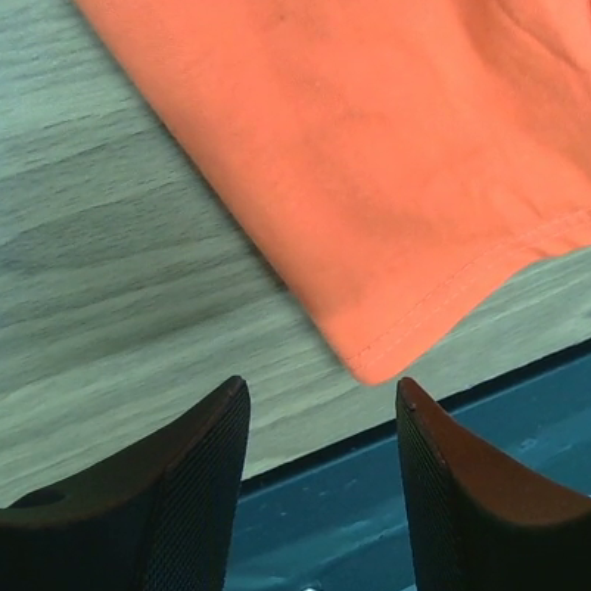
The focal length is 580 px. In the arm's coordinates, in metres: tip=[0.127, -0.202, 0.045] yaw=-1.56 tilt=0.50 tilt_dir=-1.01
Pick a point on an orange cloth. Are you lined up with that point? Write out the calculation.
Orange cloth: at (419, 126)
Spot straight below the gripper: (272, 317)
Gap right in the picture ≈ 0.047 m
Gap up in the picture ≈ 0.052 m
Picture right, in the arm's axes = (cos(yaw), sin(yaw)) = (cos(-1.56), sin(-1.56)) = (0.011, -1.000)
Picture up, in the arm's axes = (-sin(yaw), cos(yaw)) = (1.000, 0.011)
Move = gap right * picture right + gap up * picture up = 0.047 * (0.011, -1.000) + 0.052 * (1.000, 0.011) = (0.053, -0.046) m
Target = tip + move = (0.127, -0.202) + (0.053, -0.046) = (0.180, -0.248) m
Length of the move = sqrt(0.053^2 + (-0.046)^2) = 0.070 m
Lined up (within 0.02 m)? 0.070 >= 0.02, so no
